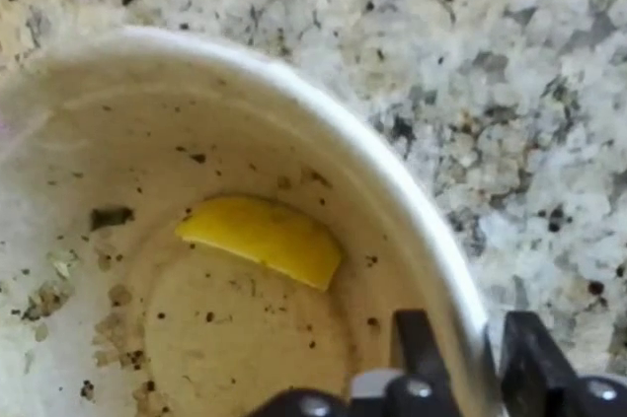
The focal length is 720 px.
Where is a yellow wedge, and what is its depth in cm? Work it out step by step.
Position in the image: (265, 237)
Opposite edges: (195, 207), (342, 262)
Apparent size = √((342 − 195)² + (262 − 207)²) = 157 px
Physical size ≈ 5.1 cm
Depth = focal length × physical size ÷ apparent size = 720 × 5.1 ÷ 157 = 23.4 cm
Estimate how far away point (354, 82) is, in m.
0.231
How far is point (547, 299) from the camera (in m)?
0.224
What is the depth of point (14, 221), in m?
0.222
